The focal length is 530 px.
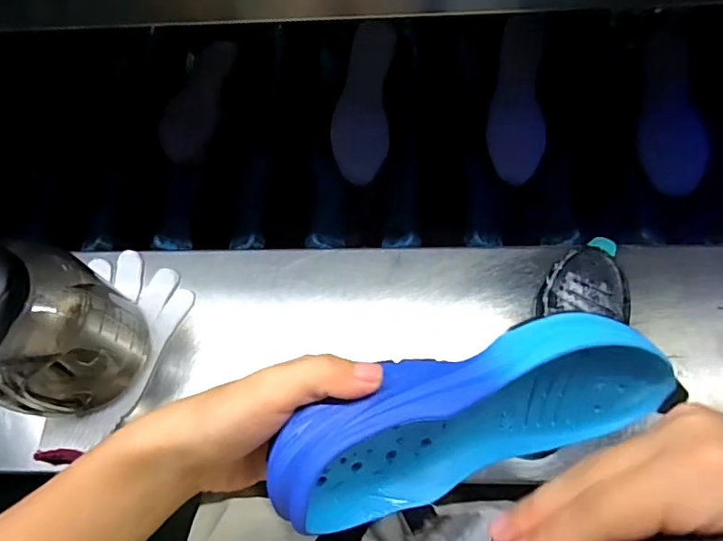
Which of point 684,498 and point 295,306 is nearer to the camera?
point 684,498

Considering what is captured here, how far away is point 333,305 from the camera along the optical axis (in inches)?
22.26

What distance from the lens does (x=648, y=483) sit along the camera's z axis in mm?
170

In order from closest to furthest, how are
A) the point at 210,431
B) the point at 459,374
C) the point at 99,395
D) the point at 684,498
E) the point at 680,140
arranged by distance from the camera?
the point at 684,498
the point at 210,431
the point at 459,374
the point at 99,395
the point at 680,140

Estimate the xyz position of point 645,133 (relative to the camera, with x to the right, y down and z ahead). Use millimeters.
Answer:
(346, -167, 648)

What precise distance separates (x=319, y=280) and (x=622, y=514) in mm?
428

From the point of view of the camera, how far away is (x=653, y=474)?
17.1 centimetres

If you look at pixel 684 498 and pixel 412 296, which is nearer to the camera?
pixel 684 498

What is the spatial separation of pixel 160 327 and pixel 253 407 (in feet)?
1.236

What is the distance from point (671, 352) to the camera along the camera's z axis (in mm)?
528

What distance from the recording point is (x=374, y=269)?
573mm

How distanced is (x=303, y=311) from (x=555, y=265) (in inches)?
10.49

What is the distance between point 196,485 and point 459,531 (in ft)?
0.412

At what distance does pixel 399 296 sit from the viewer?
1.850ft

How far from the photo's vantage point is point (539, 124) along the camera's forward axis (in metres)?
0.670

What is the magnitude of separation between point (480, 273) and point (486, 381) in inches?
13.00

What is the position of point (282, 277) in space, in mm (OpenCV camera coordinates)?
(-86, 8, 577)

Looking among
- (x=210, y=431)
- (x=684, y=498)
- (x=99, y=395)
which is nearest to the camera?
(x=684, y=498)

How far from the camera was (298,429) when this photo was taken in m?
0.229

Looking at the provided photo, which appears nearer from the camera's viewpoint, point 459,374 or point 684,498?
point 684,498

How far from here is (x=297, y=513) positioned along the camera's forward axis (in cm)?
22.5

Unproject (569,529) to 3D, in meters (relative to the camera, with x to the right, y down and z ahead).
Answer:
(0.070, 0.088, 0.181)

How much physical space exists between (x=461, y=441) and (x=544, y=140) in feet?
1.606
